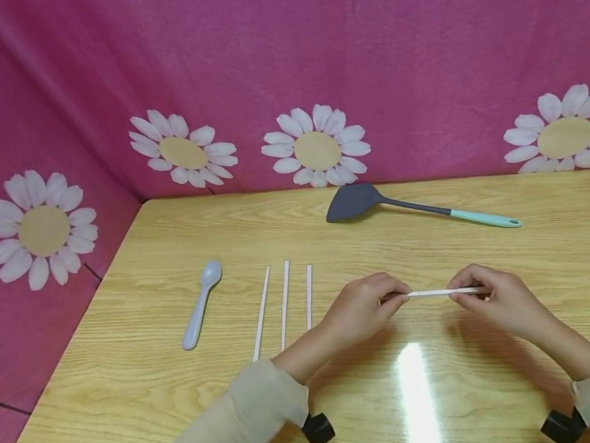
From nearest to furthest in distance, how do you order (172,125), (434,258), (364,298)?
(364,298) → (434,258) → (172,125)

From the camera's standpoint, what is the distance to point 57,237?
0.569 meters

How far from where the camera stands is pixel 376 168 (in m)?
0.640

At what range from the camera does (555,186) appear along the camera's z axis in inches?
22.74

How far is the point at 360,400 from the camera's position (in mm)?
434

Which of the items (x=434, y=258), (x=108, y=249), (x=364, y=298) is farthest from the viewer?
(x=108, y=249)

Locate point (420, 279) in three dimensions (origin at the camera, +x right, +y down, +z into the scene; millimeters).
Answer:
(184, 94, 522)

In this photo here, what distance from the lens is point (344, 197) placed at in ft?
2.162

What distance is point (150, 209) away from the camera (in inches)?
30.17

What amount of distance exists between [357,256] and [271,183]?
241 mm

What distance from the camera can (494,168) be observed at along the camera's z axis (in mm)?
612

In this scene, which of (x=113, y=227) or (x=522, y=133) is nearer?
(x=522, y=133)

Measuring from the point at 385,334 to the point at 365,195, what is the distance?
0.272 metres

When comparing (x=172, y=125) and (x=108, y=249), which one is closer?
(x=172, y=125)

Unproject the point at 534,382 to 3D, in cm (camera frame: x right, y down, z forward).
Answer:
(28.2, 20.9, 40.1)

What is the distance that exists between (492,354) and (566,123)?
0.403 meters

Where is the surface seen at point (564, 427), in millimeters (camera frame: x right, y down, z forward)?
(241, 205, 303)

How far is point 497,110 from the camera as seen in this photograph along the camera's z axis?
54.3cm

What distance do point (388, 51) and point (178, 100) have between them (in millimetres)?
306

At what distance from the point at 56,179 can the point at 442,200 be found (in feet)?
1.942

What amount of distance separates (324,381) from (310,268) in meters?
0.188

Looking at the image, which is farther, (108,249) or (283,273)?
(108,249)

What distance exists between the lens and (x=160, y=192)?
0.763 m
